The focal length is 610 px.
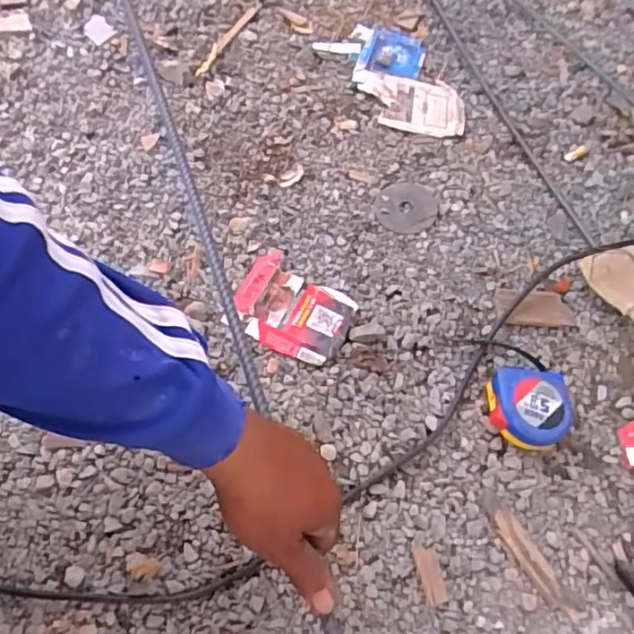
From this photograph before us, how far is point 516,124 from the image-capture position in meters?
0.72

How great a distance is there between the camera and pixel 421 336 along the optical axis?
583mm

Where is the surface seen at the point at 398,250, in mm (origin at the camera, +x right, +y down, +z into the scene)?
(85, -69, 628)

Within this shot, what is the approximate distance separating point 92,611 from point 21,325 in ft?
1.02

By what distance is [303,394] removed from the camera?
552 mm

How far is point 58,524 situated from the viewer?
491 mm

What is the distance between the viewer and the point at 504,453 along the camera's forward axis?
534 millimetres

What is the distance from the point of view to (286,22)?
76.3 centimetres

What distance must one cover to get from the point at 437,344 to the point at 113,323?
362 mm

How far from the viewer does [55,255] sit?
0.27m

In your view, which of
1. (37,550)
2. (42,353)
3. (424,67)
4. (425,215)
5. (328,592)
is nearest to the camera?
(42,353)

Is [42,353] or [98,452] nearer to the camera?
[42,353]

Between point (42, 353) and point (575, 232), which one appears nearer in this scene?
point (42, 353)

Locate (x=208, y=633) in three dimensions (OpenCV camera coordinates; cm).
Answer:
(-8.3, 24.1, 46.1)

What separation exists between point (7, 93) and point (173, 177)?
0.716 ft

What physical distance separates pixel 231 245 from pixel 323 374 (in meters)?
0.17

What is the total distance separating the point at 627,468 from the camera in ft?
1.76

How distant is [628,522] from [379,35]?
61.8 cm

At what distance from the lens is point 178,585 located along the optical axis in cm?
47.9

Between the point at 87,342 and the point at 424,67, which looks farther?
the point at 424,67

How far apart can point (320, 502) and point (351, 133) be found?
46.1 cm

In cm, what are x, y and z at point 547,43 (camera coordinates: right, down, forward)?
(30.1, -35.7, 79.1)

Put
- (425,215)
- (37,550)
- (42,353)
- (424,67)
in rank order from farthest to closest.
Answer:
(424,67) > (425,215) > (37,550) > (42,353)
